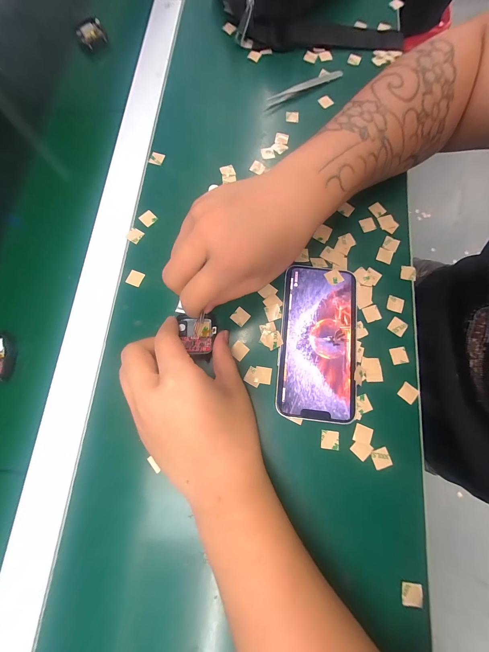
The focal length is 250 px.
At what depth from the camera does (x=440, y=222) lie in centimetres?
113.0

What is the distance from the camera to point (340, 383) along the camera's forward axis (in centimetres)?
22.8

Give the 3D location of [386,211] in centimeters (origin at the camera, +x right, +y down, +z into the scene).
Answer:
(15.6, -12.6, 28.0)

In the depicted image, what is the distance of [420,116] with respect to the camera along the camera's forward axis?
0.699 feet

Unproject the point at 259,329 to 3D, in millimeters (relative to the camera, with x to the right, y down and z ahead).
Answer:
(15, 3, 247)

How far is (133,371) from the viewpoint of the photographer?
176 millimetres

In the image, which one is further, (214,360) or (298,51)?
(298,51)

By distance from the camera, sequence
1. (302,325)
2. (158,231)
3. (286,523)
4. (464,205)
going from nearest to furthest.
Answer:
(286,523), (302,325), (158,231), (464,205)

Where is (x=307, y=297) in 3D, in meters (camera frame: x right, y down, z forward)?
(0.061, -0.028, 0.247)

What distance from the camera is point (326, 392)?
22.5 cm

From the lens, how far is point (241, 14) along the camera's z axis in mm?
329

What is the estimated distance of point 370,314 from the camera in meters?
0.25

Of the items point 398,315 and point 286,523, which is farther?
point 398,315

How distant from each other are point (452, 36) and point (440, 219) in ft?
3.85

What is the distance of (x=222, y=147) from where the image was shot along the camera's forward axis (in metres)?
0.43

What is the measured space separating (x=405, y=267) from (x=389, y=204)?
0.07 meters

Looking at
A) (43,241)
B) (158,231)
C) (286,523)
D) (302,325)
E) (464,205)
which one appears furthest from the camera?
(464,205)

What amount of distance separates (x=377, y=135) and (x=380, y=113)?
0.063 feet

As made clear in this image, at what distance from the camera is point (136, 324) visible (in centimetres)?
25.0

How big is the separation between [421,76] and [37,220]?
3.768 ft

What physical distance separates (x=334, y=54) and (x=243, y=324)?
38.5 cm

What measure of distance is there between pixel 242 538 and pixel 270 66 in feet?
1.72
